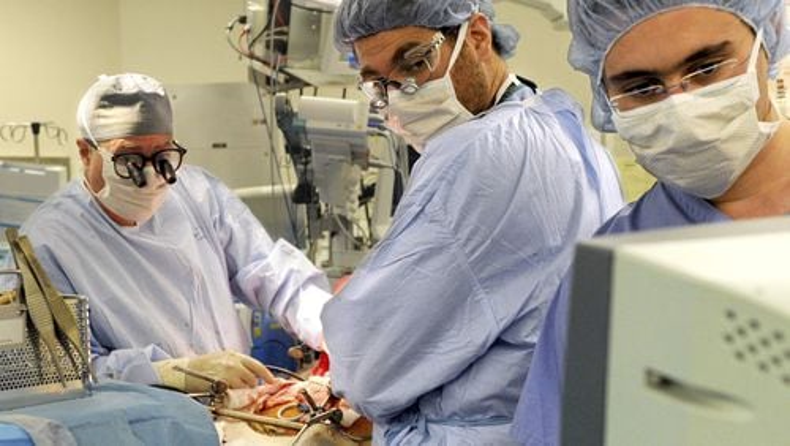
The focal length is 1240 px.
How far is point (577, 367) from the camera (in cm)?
98.5
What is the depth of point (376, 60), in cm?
173.9
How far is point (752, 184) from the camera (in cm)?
135.8
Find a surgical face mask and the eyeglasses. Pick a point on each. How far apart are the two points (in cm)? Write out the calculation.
Surgical face mask: at (700, 133), depth ≈ 133.0 cm
Eyeglasses: at (661, 90), depth ≈ 133.7 cm
Gap across the image ≈ 6.2 cm
Depth gap = 133.7 - 133.0 = 0.7 cm
Straight-line distance = √(gap across the image² + depth gap²) = √(6.2² + 0.7²) = 6.2 cm
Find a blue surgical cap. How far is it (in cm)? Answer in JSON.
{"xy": [124, 108], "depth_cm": 207.6}
